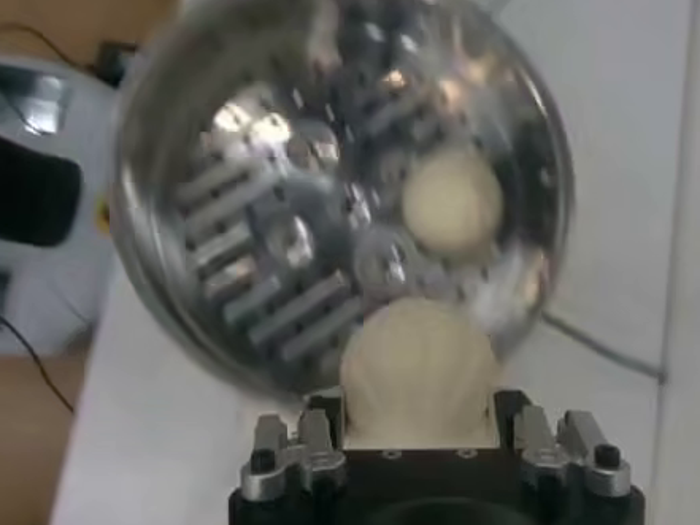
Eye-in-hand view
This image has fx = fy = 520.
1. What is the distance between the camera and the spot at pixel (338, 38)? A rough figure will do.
~0.41 m
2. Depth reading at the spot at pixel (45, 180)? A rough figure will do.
~1.00 m
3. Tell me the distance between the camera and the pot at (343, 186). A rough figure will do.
~0.41 m
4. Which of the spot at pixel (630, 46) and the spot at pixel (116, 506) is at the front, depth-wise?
the spot at pixel (116, 506)
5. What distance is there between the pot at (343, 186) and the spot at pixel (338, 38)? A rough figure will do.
~0.11 m
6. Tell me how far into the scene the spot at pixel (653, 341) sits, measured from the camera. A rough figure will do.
~0.55 m
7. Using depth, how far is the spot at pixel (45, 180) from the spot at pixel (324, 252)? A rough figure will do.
~0.82 m
